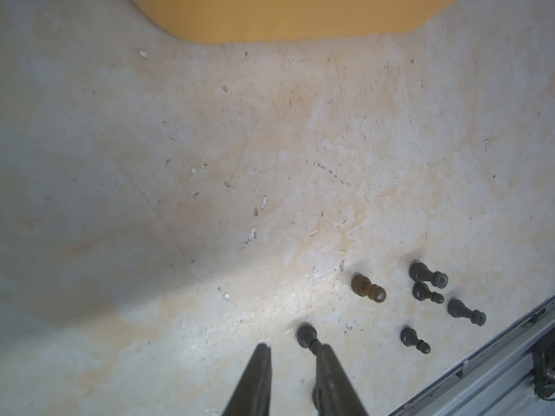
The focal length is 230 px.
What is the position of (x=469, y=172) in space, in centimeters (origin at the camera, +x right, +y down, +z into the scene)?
(18.9, -3.2, 22.4)

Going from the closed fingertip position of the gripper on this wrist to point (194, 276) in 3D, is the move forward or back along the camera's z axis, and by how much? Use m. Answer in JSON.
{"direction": "forward", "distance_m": 0.054}

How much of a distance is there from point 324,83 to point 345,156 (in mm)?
52

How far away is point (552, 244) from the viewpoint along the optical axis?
280 mm

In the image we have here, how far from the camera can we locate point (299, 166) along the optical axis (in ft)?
0.548

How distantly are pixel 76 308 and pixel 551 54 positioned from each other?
0.488m

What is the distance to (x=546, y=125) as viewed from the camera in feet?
0.861

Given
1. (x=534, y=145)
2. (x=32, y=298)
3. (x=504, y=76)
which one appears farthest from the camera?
(x=534, y=145)

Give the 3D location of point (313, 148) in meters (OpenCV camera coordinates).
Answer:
(0.027, -0.040, 0.170)

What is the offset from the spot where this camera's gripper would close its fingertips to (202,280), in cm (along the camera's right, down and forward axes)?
(-5.1, -1.0, 5.5)

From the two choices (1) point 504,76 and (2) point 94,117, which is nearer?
(2) point 94,117

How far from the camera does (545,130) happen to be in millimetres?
262

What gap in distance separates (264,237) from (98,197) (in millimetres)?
97

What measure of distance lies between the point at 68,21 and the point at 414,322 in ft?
1.022

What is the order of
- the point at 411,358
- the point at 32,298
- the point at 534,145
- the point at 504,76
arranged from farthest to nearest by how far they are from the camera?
1. the point at 534,145
2. the point at 504,76
3. the point at 411,358
4. the point at 32,298

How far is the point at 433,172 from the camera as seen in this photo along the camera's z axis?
0.208m

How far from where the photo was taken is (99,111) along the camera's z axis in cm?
12.9

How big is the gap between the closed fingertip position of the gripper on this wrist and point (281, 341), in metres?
0.084

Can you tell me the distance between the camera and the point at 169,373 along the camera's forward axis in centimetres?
14.4

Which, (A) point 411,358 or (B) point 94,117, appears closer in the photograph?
(B) point 94,117

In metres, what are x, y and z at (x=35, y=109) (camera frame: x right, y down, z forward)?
(-0.120, -0.046, 0.121)

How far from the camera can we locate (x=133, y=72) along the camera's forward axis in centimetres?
13.3

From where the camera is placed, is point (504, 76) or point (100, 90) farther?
point (504, 76)

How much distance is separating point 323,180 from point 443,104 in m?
0.139

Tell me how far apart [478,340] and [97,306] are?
1.146 ft

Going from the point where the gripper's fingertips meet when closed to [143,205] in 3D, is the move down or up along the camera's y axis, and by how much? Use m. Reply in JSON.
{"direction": "up", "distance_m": 0.055}

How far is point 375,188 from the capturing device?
0.619 feet
